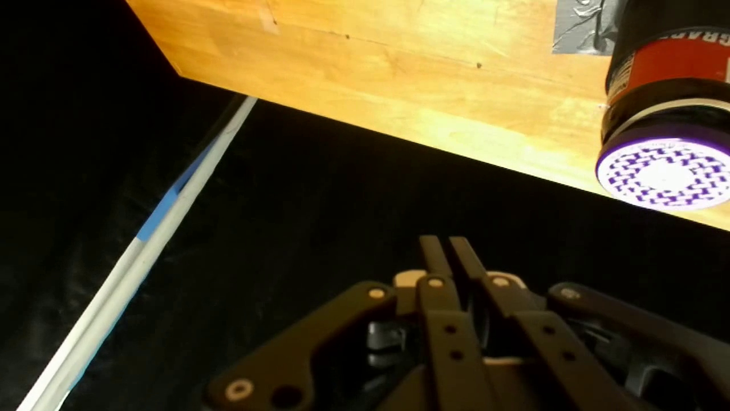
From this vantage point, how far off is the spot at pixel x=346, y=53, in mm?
456 mm.

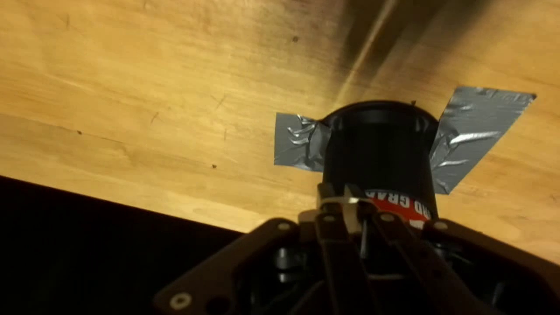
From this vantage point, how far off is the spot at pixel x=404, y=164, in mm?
213 mm.

